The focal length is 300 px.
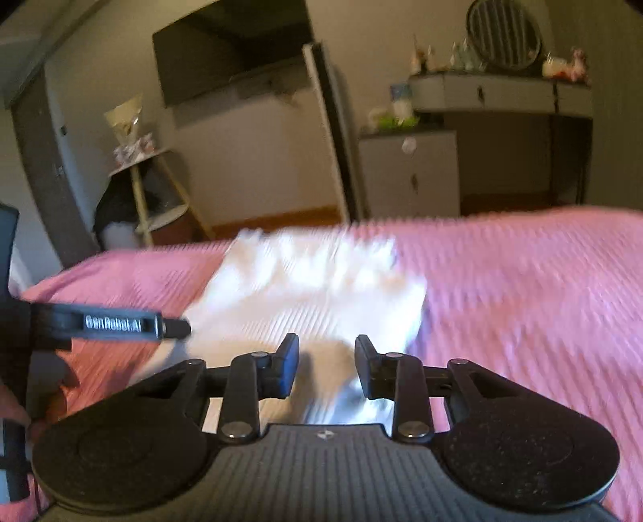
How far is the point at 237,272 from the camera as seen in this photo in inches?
12.02

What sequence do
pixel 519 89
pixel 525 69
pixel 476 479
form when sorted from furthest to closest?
1. pixel 525 69
2. pixel 519 89
3. pixel 476 479

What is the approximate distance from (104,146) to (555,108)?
2.79m

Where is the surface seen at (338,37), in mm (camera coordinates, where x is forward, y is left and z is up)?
(1171, -55, 1212)

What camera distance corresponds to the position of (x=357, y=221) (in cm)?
153.5

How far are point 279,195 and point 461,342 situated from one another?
1712 millimetres

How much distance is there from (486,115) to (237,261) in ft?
5.18

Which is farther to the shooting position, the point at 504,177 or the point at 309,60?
the point at 504,177

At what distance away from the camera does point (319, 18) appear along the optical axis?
1.12 m

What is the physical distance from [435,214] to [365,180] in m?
0.35

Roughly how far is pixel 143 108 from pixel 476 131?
2075mm

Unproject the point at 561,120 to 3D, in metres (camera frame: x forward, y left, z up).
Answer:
(1.077, -1.244, 0.832)

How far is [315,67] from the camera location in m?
1.12

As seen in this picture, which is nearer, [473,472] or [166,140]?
[473,472]

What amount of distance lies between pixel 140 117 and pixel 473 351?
203.4 cm

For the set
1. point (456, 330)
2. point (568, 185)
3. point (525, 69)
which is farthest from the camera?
point (568, 185)

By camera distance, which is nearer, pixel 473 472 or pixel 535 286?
pixel 473 472

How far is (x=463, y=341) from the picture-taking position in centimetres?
22.2

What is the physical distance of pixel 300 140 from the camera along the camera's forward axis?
1581mm

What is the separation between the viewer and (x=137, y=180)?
147.7 cm

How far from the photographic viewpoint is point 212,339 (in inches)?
7.52

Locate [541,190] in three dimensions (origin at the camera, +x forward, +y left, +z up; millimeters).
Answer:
(1437, -1295, 521)

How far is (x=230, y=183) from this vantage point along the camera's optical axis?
70.18 inches
